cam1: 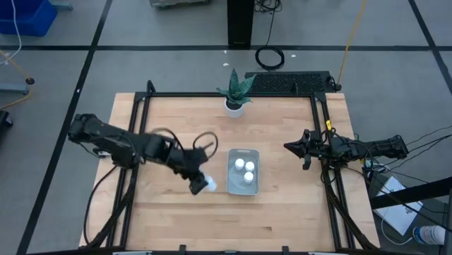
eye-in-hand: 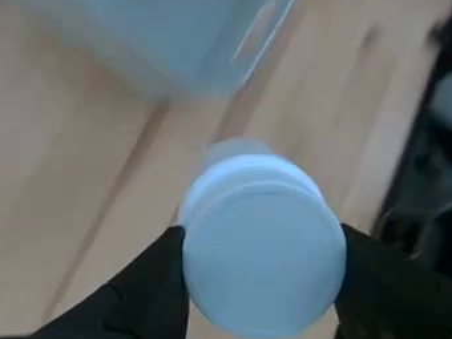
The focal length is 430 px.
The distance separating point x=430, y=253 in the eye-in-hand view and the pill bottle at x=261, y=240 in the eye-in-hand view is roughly 31.9 cm.
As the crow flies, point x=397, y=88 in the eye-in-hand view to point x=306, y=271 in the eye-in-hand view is 38.3 cm.
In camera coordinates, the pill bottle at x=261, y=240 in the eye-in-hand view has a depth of 9.1 cm.
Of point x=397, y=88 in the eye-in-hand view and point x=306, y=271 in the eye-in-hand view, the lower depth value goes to point x=306, y=271 in the eye-in-hand view.
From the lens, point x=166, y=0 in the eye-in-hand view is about 30.6 cm away.
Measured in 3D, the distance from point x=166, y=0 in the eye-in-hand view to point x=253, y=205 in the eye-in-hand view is 25.5 cm.
